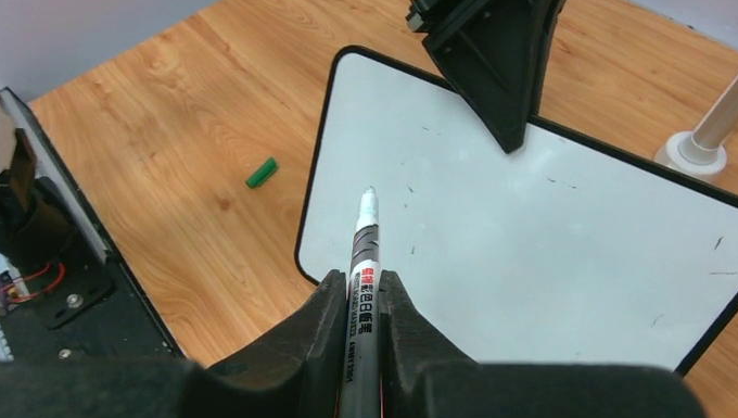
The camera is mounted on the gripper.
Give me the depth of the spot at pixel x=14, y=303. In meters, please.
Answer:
0.473 m
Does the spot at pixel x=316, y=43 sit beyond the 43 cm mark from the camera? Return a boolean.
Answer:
True
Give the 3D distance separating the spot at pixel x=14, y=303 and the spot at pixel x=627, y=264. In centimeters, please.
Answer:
55.2 cm
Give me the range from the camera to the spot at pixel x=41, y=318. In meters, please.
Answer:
0.457 m
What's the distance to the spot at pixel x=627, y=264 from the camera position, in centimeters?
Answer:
27.1 cm
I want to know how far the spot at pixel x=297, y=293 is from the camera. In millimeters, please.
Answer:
450 mm
